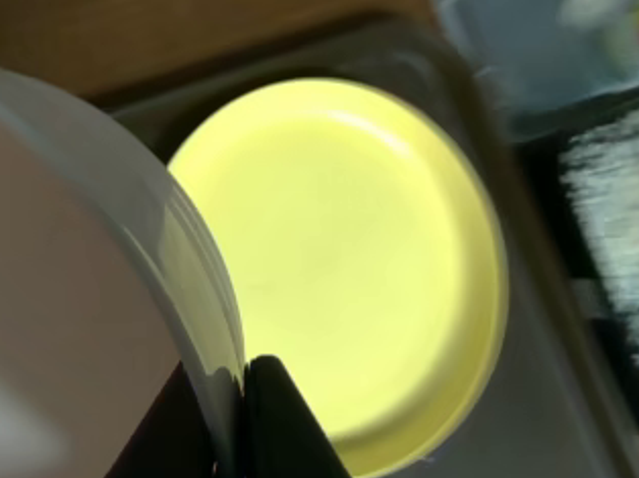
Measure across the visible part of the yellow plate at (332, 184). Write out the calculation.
Real span ≈ 18.6 cm
Edges: (287, 82), (437, 445)
Apparent span = √((437 − 287)² + (445 − 82)²) = 393 px
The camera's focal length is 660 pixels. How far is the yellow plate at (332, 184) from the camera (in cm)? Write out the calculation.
Depth = focal length × real span ÷ apparent span = 660 × 18.6 ÷ 393 = 31.2 cm
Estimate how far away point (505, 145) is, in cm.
36.8
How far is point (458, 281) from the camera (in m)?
0.347
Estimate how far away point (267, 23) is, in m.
0.352
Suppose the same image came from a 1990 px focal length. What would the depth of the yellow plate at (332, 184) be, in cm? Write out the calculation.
Depth = focal length × real span ÷ apparent span = 1990 × 18.6 ÷ 393 = 94.2 cm
